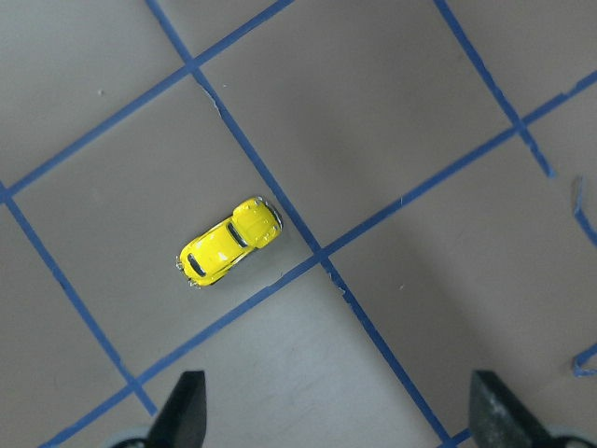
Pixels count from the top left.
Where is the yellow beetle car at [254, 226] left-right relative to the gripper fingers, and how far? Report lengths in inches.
2.4 in left
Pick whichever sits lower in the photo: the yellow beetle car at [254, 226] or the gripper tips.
the gripper tips
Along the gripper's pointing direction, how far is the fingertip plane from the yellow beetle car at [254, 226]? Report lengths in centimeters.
approx. 26.5 cm
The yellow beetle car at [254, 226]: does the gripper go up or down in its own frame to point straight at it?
up
